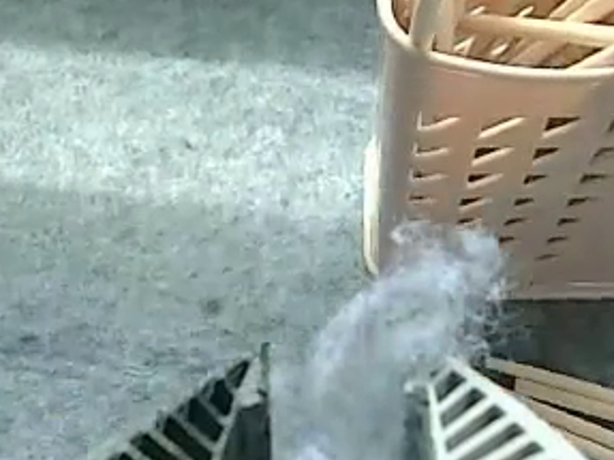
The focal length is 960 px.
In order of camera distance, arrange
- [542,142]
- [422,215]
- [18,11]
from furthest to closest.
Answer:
[18,11]
[422,215]
[542,142]

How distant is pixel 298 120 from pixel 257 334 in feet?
0.300

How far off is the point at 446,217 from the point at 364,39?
0.137 metres

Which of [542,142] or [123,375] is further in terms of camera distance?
[123,375]

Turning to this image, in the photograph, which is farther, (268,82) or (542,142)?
(268,82)

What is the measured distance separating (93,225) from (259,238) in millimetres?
65

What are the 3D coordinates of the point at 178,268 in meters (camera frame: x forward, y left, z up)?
(0.365, 0.049, -0.015)

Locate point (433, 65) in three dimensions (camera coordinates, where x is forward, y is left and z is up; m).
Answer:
(0.217, -0.029, 0.037)

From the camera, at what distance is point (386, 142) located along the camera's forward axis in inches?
10.34

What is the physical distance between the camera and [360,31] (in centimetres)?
40.6

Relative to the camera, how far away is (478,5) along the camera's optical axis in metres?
0.303

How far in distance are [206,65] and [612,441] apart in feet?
0.710

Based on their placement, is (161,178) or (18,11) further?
(18,11)

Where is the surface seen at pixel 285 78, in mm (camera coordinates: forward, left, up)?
(398, 9, 63)

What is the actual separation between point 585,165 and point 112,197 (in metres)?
0.193

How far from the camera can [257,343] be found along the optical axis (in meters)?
0.352

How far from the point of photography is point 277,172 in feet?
1.248

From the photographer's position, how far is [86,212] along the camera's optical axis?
14.84 inches

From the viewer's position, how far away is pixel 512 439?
0.110 m

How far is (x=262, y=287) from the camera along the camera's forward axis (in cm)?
36.1

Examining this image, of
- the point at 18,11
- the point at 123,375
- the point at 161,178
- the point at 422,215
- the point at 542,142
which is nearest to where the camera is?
the point at 542,142

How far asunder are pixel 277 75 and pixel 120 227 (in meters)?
0.090

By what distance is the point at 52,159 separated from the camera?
388mm
